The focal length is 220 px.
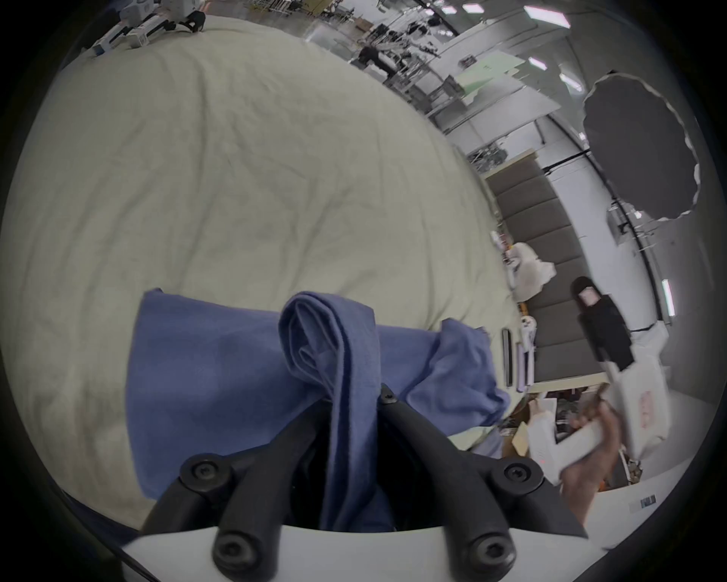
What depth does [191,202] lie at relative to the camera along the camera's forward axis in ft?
0.421

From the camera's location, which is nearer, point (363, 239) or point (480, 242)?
point (363, 239)

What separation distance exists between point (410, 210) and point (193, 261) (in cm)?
31.2

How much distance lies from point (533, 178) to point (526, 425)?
1791mm

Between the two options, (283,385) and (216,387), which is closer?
(216,387)

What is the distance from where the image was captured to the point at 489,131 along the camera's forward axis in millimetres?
1940

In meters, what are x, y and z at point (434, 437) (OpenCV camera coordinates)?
(0.024, 0.050, 0.061)

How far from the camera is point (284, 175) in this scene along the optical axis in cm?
19.6

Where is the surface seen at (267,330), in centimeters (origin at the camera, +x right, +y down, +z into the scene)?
(-6.9, 2.8, 14.2)

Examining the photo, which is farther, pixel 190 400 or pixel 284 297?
pixel 284 297

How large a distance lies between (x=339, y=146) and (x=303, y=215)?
0.512 feet

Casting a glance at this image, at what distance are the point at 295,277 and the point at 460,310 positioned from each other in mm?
288

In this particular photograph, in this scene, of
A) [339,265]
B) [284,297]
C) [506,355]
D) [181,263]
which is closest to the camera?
[181,263]

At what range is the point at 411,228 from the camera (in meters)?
0.317

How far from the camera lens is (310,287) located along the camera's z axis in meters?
0.186

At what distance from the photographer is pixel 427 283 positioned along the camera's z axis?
0.302 metres

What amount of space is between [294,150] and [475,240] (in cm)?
48.1

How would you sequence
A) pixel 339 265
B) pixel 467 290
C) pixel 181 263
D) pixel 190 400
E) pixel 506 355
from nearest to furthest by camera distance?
pixel 190 400, pixel 181 263, pixel 339 265, pixel 467 290, pixel 506 355

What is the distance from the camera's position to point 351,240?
0.757 ft

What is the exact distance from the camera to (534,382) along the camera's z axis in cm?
65.0

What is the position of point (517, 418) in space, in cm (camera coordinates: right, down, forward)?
(142.7, 118.1, 142.6)

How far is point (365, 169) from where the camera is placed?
0.288 meters

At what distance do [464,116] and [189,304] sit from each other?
396.8cm
